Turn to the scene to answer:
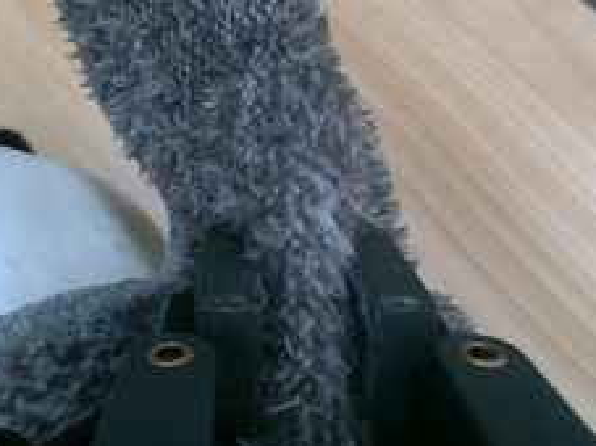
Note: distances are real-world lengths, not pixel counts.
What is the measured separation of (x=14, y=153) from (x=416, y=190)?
0.517 ft

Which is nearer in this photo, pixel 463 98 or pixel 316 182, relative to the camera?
pixel 316 182

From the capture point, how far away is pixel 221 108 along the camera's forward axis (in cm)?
9.4

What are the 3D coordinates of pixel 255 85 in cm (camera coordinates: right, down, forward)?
(-0.7, -2.3, 9.4)

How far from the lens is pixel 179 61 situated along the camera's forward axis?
9.5cm

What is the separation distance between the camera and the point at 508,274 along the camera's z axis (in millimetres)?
229

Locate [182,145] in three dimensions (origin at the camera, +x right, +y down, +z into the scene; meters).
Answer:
(-0.020, -0.013, 0.095)

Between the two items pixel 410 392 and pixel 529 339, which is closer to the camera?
pixel 410 392

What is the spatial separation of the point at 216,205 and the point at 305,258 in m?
0.018

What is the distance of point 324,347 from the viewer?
0.081m

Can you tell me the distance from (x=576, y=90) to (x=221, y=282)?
0.780ft

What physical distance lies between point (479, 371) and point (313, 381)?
0.022 m

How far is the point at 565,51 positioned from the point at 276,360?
0.249 metres

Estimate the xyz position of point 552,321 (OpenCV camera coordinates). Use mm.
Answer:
(95, 37, 223)

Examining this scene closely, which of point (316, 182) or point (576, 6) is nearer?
point (316, 182)

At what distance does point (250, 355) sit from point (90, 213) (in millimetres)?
61

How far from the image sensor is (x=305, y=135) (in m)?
0.093

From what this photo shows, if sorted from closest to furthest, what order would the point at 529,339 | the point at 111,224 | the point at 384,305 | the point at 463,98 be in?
the point at 384,305 → the point at 111,224 → the point at 529,339 → the point at 463,98

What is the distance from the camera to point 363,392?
8.1 cm

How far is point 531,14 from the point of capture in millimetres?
280

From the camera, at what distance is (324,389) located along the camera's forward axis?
8.0 cm

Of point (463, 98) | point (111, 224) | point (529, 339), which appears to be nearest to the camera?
point (111, 224)

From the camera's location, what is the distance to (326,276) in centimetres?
8.5
